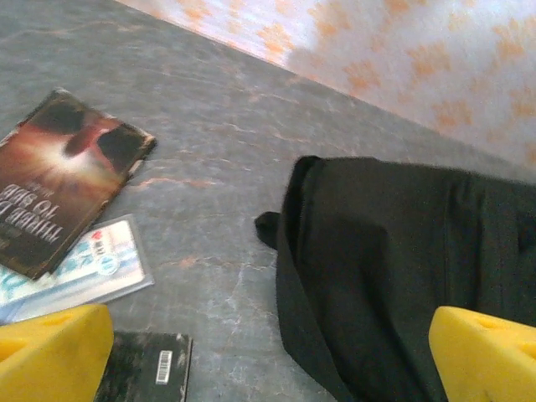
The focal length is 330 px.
Q: A hand reaching in from which edge of the photo is more likely to knock the bag at (382, 243), right or left? Return JSON.
A: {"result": "right"}
Q: If the book at (69, 157) slid sideways at a constant speed, which way, right or left, would get it out of the photo later? Return JSON.
A: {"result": "right"}
